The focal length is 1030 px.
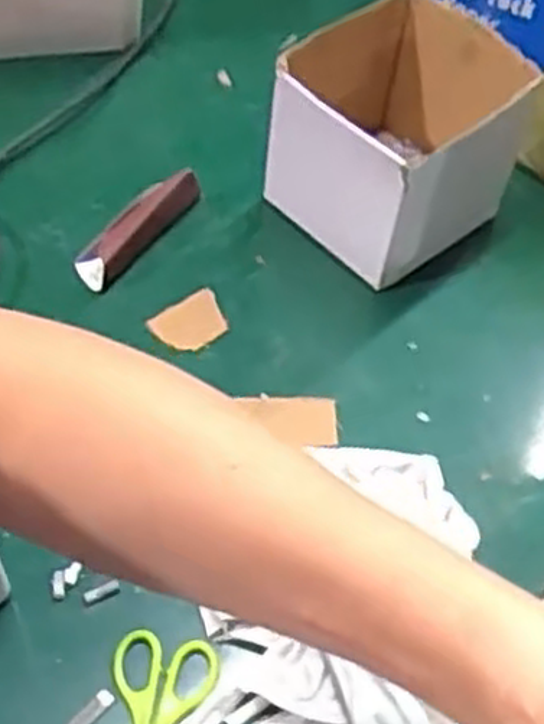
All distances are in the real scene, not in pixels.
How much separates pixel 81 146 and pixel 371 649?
701 millimetres

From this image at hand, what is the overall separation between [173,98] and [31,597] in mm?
484

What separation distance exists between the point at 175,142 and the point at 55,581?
419 millimetres

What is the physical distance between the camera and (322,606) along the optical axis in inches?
10.44

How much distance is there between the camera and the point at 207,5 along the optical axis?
3.211 feet

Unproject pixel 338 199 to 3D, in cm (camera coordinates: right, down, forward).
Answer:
(4.4, -11.1, 74.9)

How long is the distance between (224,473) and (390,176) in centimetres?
44.8

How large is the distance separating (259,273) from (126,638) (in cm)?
30.4

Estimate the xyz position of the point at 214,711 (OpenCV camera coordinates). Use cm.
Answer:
(-3.2, 19.7, 56.3)

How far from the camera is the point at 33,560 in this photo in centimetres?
61.9

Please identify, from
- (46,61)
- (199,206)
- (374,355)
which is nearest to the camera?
(374,355)

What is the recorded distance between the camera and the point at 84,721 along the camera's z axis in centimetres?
56.2

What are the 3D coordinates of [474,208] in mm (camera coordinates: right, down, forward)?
(143, -107, 784)

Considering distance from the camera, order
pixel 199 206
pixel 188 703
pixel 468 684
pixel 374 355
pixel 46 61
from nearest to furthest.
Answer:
pixel 468 684 < pixel 188 703 < pixel 374 355 < pixel 199 206 < pixel 46 61

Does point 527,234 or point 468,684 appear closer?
point 468,684

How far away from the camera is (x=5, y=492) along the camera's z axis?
0.969 feet

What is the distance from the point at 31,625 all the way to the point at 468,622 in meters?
0.409

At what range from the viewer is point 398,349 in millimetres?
734

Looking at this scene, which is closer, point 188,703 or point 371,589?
point 371,589

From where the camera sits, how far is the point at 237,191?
2.797 ft

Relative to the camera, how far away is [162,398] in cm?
29.5

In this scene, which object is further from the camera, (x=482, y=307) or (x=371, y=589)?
(x=482, y=307)

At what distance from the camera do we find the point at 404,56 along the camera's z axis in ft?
2.664
